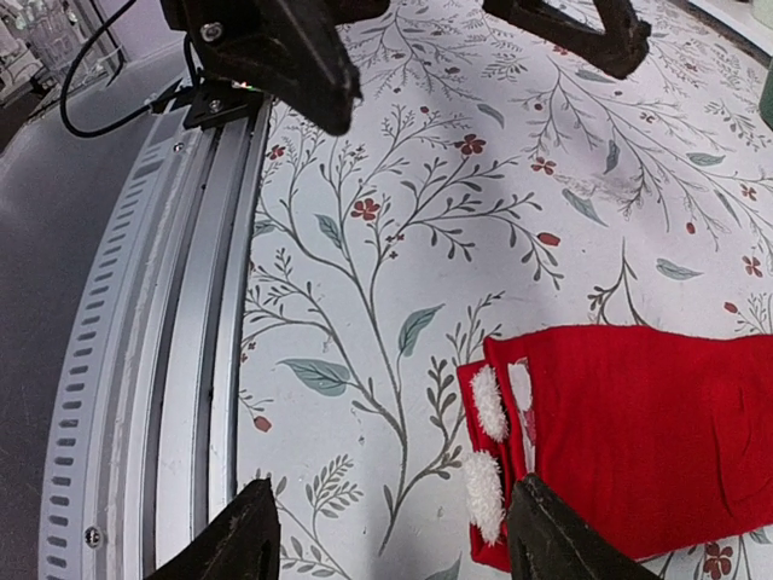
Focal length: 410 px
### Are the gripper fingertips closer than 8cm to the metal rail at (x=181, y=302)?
no

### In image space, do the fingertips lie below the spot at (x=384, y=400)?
yes

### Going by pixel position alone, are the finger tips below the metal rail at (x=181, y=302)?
yes

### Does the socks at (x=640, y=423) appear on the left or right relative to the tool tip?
right

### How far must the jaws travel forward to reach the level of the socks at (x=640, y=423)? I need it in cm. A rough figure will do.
3cm

